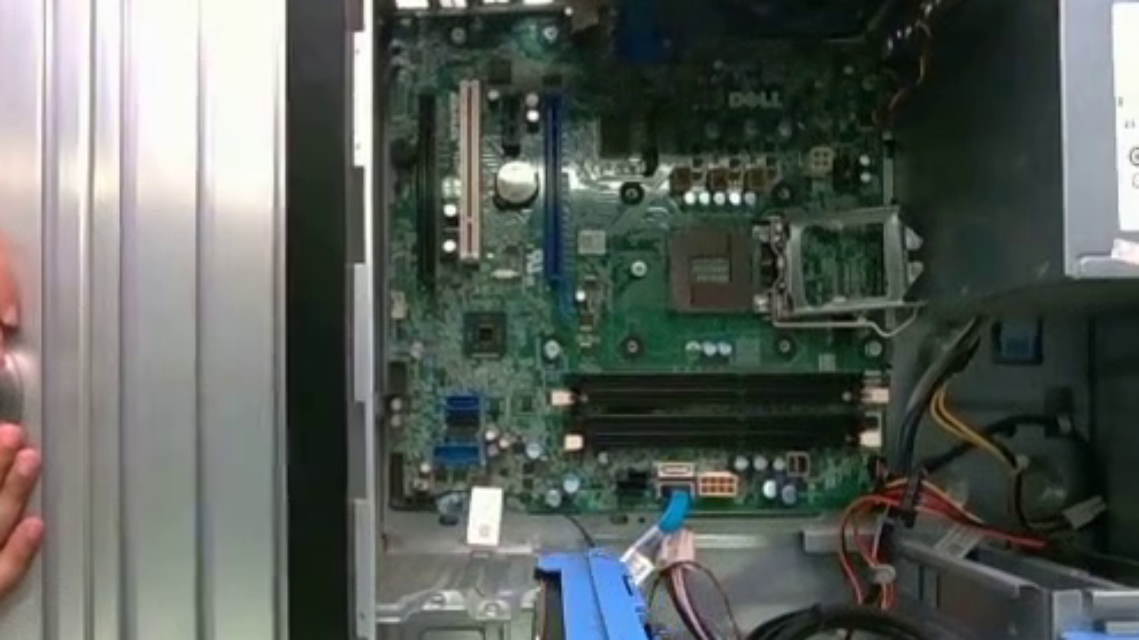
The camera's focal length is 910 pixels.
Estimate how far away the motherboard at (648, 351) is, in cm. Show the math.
Physical size ≈ 21.9 cm
Edge pixels: (647, 510), (650, 66)
Apparent size = √((650 − 647)² + (510 − 66)²) = 444 px
Depth = focal length × physical size / apparent size = 910 × 21.9 / 444 = 44.9 cm
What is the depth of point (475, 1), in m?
0.431
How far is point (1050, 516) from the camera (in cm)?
44.9
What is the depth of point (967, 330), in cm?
43.6
